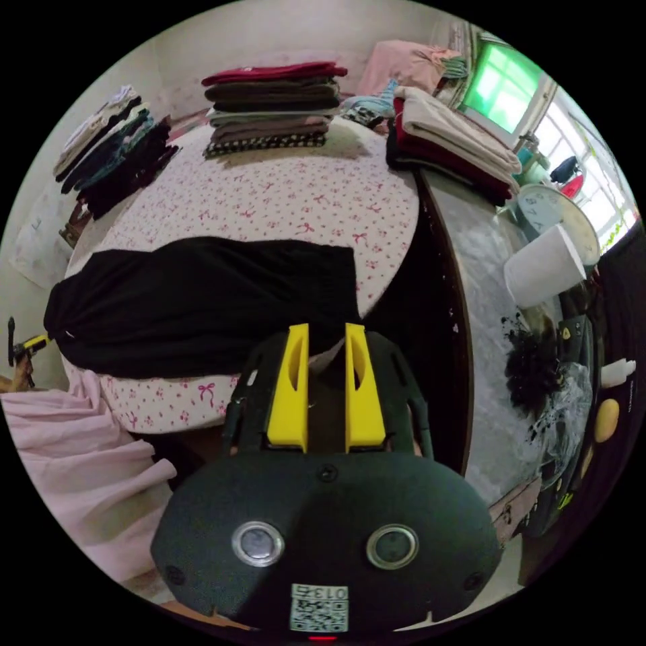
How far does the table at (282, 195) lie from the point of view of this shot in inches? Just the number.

15.3

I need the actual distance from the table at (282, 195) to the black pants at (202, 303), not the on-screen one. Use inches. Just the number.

12.4

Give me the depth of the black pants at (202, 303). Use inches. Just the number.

11.8

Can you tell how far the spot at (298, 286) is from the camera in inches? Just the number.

12.4

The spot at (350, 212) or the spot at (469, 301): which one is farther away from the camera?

spot at (350, 212)

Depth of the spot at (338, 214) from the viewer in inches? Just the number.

14.7

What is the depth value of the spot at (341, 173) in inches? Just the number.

16.7

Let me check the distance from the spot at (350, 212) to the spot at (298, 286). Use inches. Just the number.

8.9

